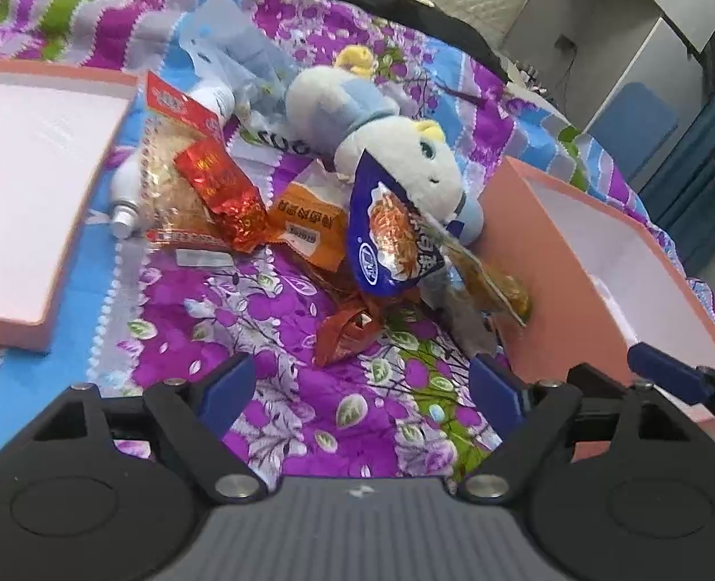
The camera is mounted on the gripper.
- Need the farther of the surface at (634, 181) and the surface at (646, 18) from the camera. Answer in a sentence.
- Looking at the surface at (634, 181) and the surface at (646, 18), the one further back is the surface at (634, 181).
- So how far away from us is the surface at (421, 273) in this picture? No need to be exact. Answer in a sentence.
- The surface at (421, 273) sits 13 in from the camera.
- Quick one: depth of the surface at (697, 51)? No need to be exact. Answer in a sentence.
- The surface at (697, 51) is at a depth of 53 in.
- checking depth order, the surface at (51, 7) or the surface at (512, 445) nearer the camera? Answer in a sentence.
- In the comparison between the surface at (51, 7) and the surface at (512, 445), the closer to the camera is the surface at (512, 445).
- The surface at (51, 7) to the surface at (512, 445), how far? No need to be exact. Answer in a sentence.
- The vector from the surface at (51, 7) to the surface at (512, 445) has a length of 29 in.
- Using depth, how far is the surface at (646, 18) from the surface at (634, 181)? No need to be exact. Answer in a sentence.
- Going straight from the surface at (646, 18) to the surface at (634, 181) covers 39 in.
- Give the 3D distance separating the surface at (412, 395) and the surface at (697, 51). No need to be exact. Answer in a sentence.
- The real-world distance between the surface at (412, 395) and the surface at (697, 51) is approximately 93 in.
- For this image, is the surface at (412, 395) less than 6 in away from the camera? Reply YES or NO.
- NO
